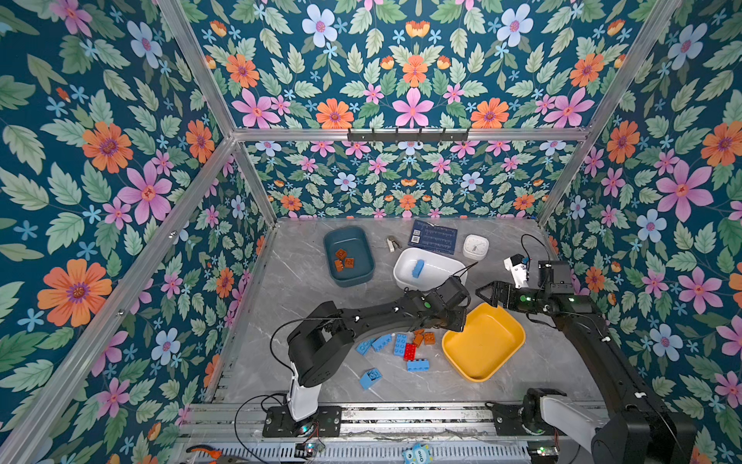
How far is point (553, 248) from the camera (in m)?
1.180
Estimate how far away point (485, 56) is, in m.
0.780
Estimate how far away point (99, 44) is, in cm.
54.9
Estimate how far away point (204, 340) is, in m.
0.851
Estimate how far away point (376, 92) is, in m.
0.852
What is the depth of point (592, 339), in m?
0.501
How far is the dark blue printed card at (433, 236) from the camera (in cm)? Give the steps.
Physical size ≈ 18.1 cm
Edges: (411, 231), (455, 242)
Size in the image = sqrt((455 - 411)^2 + (242 - 231)^2) = 45 px
Focal length ≈ 280 px
Distance = focal length * physical size / size in the image = 280 * 18.1 / 45 = 112.6 cm
